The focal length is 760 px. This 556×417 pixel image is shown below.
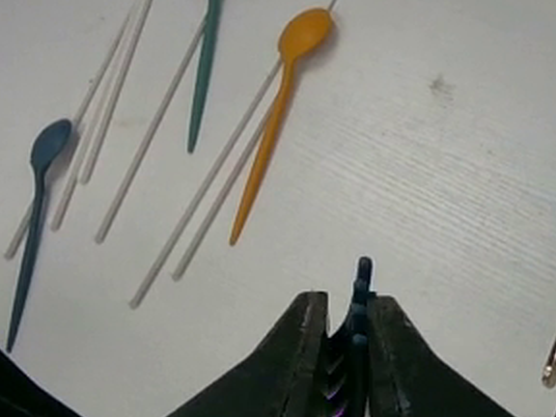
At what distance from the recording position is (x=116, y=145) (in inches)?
22.53

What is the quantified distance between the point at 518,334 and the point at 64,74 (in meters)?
0.401

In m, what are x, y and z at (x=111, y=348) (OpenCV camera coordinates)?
(-0.111, 0.094, 0.521)

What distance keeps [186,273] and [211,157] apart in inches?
3.26

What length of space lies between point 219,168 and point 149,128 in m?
0.070

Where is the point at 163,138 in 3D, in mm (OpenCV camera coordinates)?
(-82, -51, 558)

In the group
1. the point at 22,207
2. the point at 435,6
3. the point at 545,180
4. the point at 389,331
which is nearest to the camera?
the point at 389,331

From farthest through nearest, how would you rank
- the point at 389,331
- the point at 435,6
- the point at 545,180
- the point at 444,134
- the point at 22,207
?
1. the point at 22,207
2. the point at 435,6
3. the point at 444,134
4. the point at 545,180
5. the point at 389,331

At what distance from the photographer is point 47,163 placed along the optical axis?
576 millimetres

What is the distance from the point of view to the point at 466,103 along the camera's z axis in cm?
47.6

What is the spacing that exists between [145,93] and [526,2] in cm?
28.0

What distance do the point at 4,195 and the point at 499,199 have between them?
1.220 ft

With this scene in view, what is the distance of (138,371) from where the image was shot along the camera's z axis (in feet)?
1.666

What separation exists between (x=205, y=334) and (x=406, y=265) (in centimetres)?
13.8

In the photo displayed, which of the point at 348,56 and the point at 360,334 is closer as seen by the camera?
the point at 360,334

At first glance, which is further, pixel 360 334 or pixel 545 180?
pixel 545 180

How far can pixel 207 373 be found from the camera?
488mm

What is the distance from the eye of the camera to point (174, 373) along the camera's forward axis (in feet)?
1.631

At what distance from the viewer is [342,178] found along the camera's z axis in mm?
493

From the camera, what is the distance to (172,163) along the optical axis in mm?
548

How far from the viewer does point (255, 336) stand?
483 millimetres

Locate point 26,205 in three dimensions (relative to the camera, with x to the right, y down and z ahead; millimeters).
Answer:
(-188, -2, 588)

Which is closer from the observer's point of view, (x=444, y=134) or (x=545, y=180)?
(x=545, y=180)
